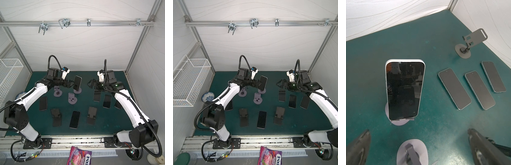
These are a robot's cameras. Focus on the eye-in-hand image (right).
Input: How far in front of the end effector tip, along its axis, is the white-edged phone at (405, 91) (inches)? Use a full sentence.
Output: The remaining forward travel before the fingers are even with the white-edged phone at (405, 91) is 4.3 inches.
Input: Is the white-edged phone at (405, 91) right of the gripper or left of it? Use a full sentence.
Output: The white-edged phone at (405, 91) lies to the gripper's left.
